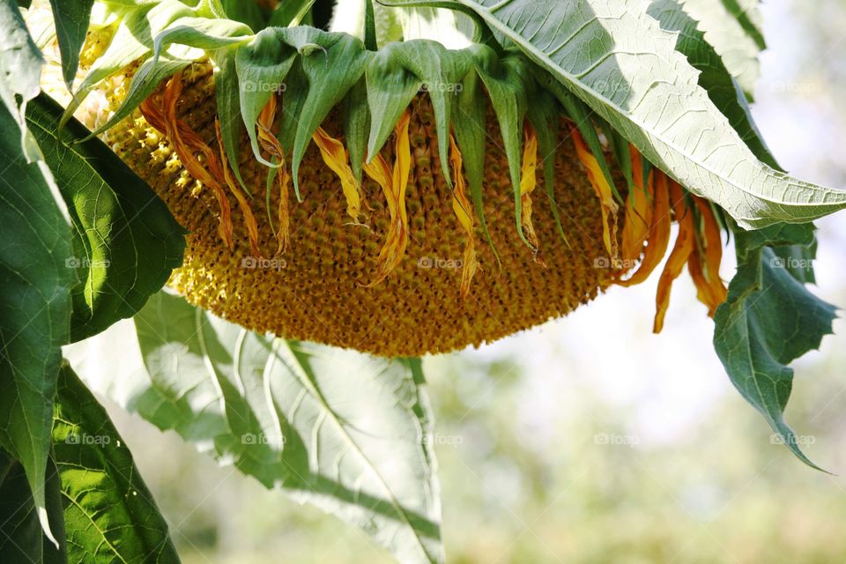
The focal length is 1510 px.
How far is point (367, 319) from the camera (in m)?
0.58
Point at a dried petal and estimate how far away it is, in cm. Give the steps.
Location: (394, 200)
Edges: (383, 279), (406, 110)
Apparent span = √((406 - 383)² + (279 - 110)²) = 171 px
Physical span ≈ 6.1 cm
Distance = focal length · physical span / apparent span = 1510 · 6.1 / 171 = 53.9 cm
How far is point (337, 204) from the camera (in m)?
0.55
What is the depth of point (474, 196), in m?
0.54
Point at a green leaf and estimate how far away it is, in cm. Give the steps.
Location: (106, 225)
Edges: (44, 94), (137, 309)
Apparent span = √((137 - 44)² + (309 - 94)²) = 234 px
Physical span ≈ 8.2 cm
Distance = focal length · physical span / apparent span = 1510 · 8.2 / 234 = 52.9 cm
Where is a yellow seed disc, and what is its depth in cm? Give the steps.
Location: (352, 251)
Edges: (109, 142), (613, 276)
Apparent span = √((613 - 109)² + (276 - 142)²) = 522 px
Physical span ≈ 19.6 cm
Distance = focal length · physical span / apparent span = 1510 · 19.6 / 522 = 56.7 cm
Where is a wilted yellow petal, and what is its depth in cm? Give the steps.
Location: (189, 157)
Edges: (166, 86), (231, 248)
Apparent span = √((231 - 166)² + (248 - 86)²) = 175 px
Physical span ≈ 6.3 cm
Distance = focal length · physical span / apparent span = 1510 · 6.3 / 175 = 54.4 cm
